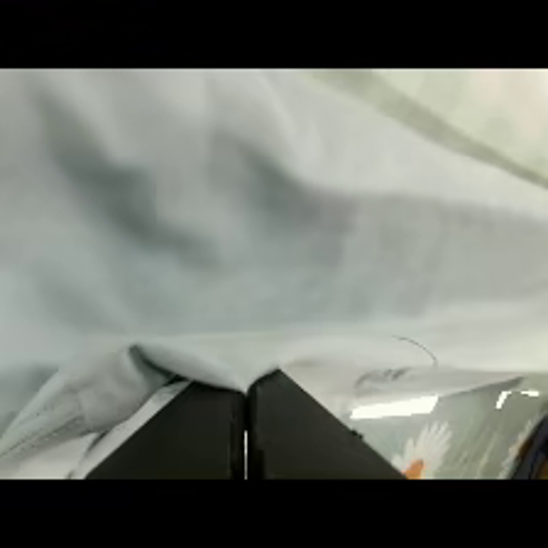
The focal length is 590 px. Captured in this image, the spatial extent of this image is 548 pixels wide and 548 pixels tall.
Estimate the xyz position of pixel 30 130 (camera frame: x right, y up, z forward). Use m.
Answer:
(-0.074, 0.050, 0.193)

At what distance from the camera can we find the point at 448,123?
0.337 metres

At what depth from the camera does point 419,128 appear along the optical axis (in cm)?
32.0

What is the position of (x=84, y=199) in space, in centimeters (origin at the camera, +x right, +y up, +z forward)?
(-6.2, 3.1, 21.3)

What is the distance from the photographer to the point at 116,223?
0.225 m

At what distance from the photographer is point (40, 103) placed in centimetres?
19.0

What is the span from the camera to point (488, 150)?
375mm

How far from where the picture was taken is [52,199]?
0.678ft

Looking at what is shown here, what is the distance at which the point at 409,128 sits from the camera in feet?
1.034

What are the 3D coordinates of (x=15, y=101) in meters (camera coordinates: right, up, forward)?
(-0.076, 0.058, 0.186)

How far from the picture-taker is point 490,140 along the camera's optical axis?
1.223 feet

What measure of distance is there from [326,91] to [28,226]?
144 mm

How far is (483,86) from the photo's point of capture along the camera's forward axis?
1.125 ft

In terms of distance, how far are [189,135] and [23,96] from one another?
64 mm

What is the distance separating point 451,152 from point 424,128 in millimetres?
35

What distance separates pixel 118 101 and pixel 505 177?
11.38 inches
